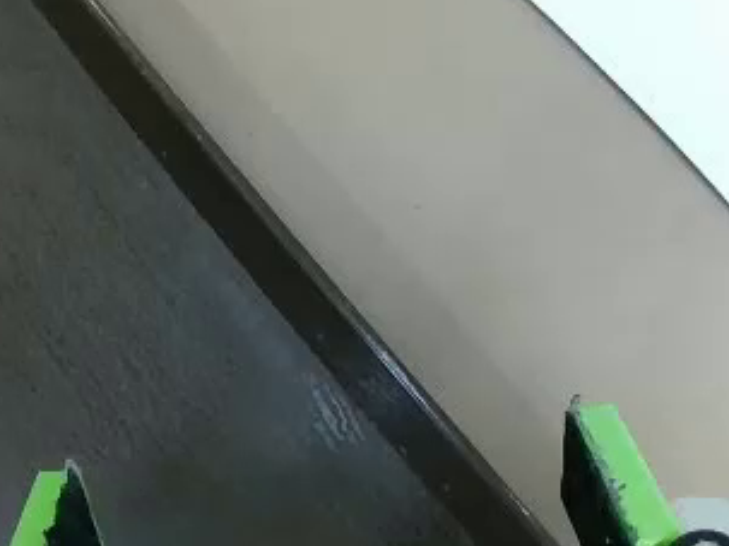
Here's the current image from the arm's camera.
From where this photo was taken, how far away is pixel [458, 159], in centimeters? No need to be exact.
It's 25 centimeters away.
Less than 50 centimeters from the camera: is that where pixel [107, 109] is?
yes
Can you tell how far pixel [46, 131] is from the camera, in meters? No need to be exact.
0.25 meters or so.
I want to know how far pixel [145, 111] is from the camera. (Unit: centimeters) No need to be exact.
It's about 24 centimeters away.
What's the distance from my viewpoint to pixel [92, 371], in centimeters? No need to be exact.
Roughly 25 centimeters from the viewpoint.
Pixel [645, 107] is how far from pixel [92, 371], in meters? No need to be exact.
Close to 0.18 meters.
